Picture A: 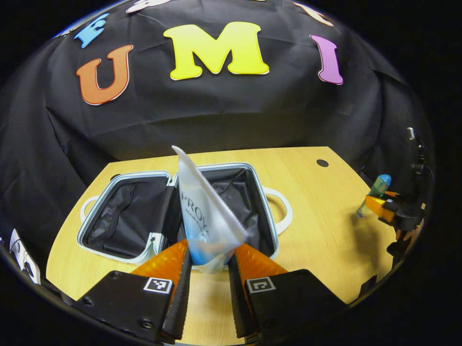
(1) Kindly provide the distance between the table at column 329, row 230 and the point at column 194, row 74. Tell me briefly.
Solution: approx 67.3cm
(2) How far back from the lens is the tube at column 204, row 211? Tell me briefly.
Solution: It's 8.4cm away.
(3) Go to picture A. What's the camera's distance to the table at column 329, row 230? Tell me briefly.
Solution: Looks like 31.3cm.
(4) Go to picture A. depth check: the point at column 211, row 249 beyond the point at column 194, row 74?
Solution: No.
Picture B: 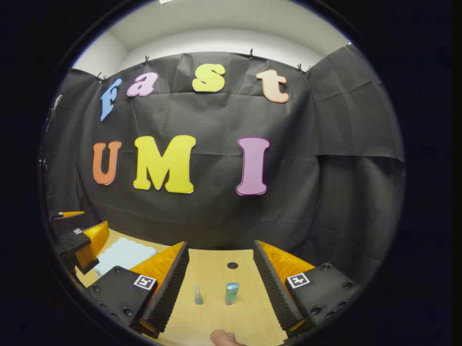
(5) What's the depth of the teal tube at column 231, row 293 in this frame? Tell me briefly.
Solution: Estimated at 34.7cm.
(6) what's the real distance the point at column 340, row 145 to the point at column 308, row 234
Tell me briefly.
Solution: It's about 64.9cm.
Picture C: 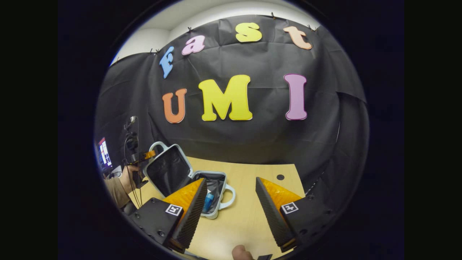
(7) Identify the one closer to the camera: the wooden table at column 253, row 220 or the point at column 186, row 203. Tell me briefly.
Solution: The point at column 186, row 203 is nearer the lens.
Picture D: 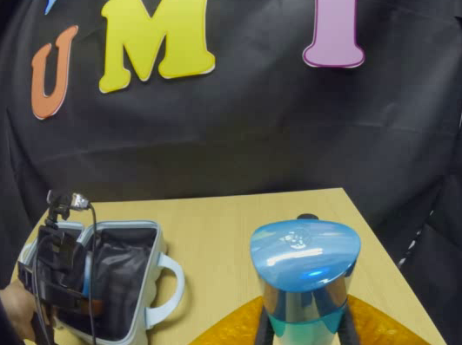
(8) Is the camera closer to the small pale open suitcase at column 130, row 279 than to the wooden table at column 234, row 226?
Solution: Yes.
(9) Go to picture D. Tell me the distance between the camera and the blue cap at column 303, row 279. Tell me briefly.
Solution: I'd say 8.1cm.
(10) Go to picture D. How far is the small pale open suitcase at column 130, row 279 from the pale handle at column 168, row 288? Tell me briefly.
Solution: About 7.6cm, straight-line.
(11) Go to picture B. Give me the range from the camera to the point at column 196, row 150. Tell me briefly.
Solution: Roughly 77.2cm from the viewpoint.
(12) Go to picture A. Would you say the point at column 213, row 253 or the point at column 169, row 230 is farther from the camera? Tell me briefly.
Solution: The more distant is the point at column 169, row 230.
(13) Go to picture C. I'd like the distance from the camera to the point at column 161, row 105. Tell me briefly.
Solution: About 94.4cm from the camera.
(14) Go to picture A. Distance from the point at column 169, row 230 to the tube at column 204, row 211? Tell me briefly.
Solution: 24.9cm
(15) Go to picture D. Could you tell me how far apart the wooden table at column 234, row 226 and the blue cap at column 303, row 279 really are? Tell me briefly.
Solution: About 60.1cm, straight-line.
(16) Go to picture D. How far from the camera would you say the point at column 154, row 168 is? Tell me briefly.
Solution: 78.4cm from the camera.
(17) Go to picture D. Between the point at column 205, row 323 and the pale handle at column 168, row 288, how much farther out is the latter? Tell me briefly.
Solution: About 8.5cm further away.
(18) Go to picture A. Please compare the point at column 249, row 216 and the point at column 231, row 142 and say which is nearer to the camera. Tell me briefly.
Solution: The point at column 249, row 216 is nearer the lens.
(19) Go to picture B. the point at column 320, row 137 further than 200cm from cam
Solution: No.
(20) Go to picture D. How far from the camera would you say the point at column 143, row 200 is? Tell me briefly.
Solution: Roughly 83.1cm.
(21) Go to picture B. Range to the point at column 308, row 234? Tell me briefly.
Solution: The point at column 308, row 234 sits about 86.9cm away.
